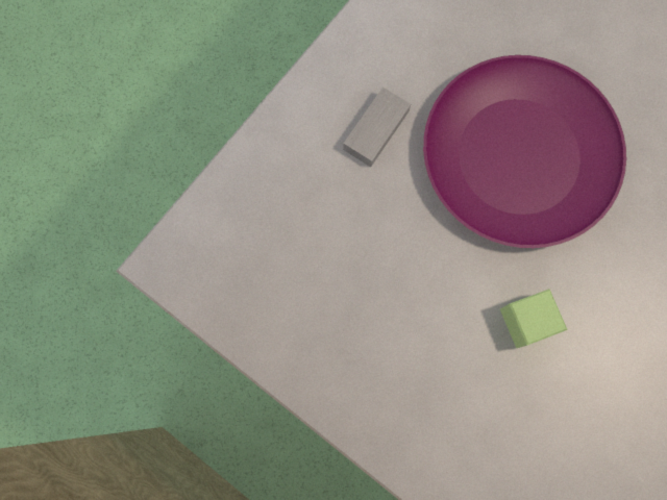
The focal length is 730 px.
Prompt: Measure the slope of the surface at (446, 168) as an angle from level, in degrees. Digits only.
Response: 22

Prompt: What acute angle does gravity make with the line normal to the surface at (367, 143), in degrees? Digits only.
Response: 0

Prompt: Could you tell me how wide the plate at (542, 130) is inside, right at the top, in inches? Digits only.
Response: 6.8

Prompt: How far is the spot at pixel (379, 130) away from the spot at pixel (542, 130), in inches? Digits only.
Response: 5.9

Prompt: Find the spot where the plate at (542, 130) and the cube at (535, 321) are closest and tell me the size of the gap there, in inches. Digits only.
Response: 1.5

